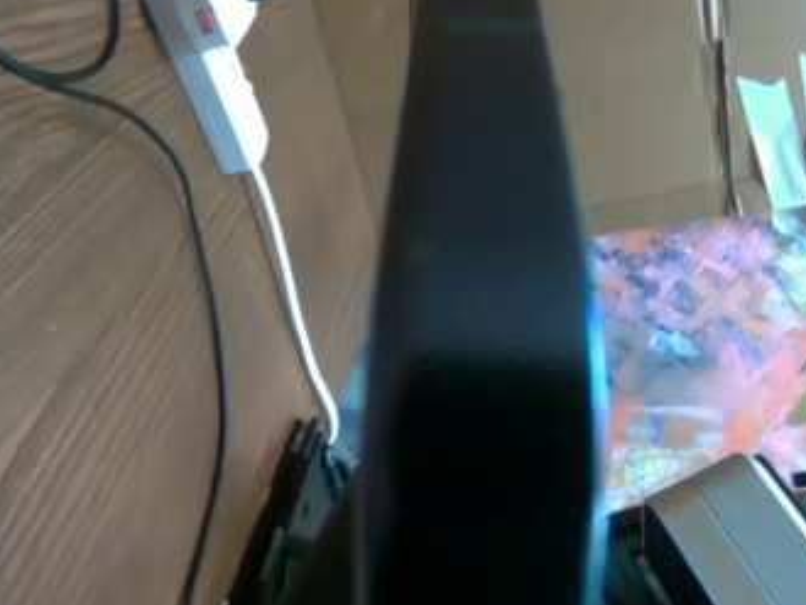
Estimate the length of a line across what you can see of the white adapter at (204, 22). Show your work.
Real span ≈ 6.6 cm
Edge pixels: (164, 41), (254, 1)
Span in pixels = √((254 − 164)² + (41 − 1)²) = 98 px
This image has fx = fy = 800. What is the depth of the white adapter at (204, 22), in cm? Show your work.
Depth = focal length × real span / span in pixels = 800 × 6.6 / 98 = 53.9 cm
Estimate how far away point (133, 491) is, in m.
0.42
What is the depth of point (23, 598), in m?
0.34
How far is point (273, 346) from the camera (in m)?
0.64
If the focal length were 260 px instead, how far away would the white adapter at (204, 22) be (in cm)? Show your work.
Depth = focal length × real span / span in pixels = 260 × 6.6 / 98 = 17.5 cm
